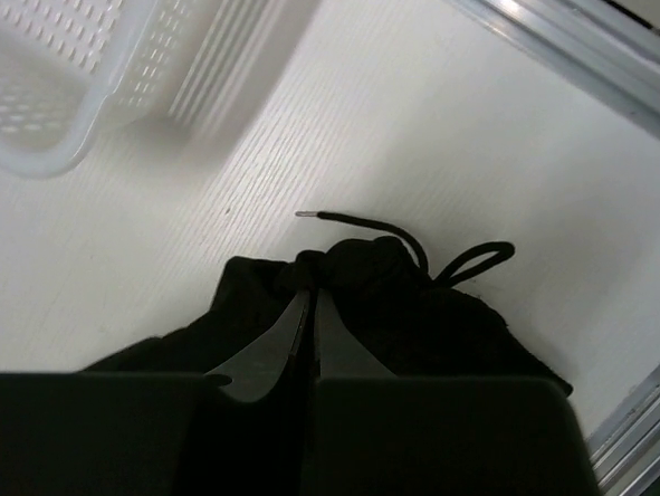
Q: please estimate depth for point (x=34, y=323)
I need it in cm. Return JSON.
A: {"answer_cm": 35.3}
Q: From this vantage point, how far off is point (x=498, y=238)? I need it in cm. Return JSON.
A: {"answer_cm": 28.6}
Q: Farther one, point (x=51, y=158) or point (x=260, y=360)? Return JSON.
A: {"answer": "point (x=51, y=158)"}
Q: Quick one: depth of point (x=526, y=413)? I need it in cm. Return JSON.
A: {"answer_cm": 3.2}
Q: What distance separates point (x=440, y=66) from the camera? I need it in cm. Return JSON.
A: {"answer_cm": 27.5}
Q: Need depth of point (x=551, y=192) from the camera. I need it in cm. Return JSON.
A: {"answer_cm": 27.7}
